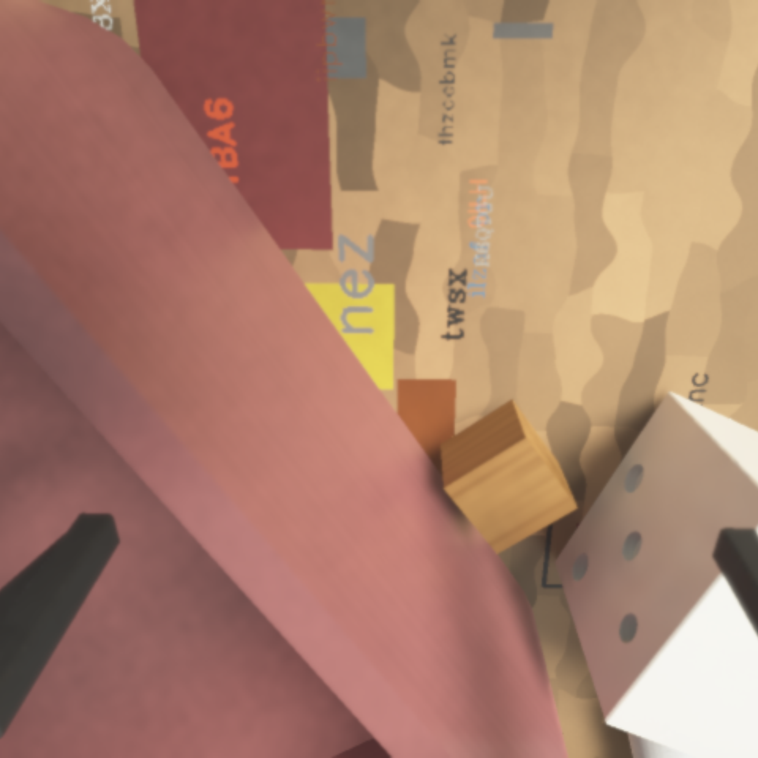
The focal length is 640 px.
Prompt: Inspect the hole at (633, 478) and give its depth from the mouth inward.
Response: About 0.3 centimetres.

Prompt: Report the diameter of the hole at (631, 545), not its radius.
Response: About 0.8 centimetres.

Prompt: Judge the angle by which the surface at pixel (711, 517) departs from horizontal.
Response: About 90°.

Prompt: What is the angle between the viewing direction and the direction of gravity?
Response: About 21°.

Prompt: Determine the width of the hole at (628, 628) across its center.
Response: About 0.7 centimetres.

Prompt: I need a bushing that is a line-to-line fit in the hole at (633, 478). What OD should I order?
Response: About 0.9 centimetres.

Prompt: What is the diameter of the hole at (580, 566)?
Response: About 0.8 centimetres.

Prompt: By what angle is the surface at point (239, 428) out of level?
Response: About 90°.

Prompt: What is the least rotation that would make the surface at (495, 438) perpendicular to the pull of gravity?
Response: About 90°.

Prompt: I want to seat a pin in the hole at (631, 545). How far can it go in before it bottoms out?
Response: About 0.4 centimetres.

